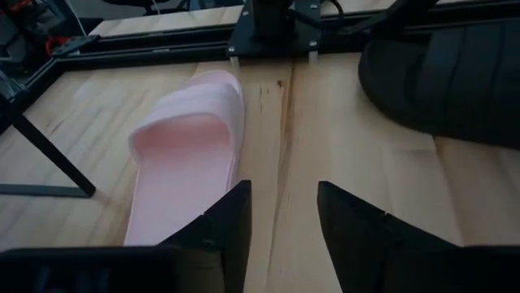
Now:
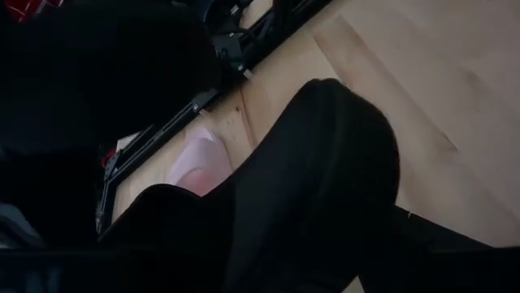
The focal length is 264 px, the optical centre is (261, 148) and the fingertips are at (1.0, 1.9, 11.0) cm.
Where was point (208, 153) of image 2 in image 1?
[232, 106]
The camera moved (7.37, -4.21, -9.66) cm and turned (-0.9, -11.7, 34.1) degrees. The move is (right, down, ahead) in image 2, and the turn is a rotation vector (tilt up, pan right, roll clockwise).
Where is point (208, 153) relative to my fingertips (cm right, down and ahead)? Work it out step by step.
Same point in image 1: (232, 106)
Lens distortion: small
Corrected for the turn = (232, 106) rotated by (0.9, 11.7, -34.1) degrees = (263, 110)
Shift in x = 263 - 208 = 55 px
Pixels from centre = 263 - 261 = 2 px
Depth = (focal length * move right - pixels from centre * move ahead) / shift = (264 * 7.37 - 2 * (-9.66)) / 55 = (1945.68 - (-19.32)) / 55 = 1965 / 55 = 35.7 cm
Right of the camera = (x - centre x) * depth / focal length = (208 - 261) * 35.7 / 264 = -7.2 cm
Down from the camera = (y - centre y) * depth / focal length = (153 - 148) * 35.7 / 264 = 0.7 cm
From the fingertips = (right, down, depth) - fingertips = (-7.2, 0.7, 35.7) - (1.0, 1.9, 11.0) = (-8.2, -1.2, 24.7) cm
Between the fingers? no
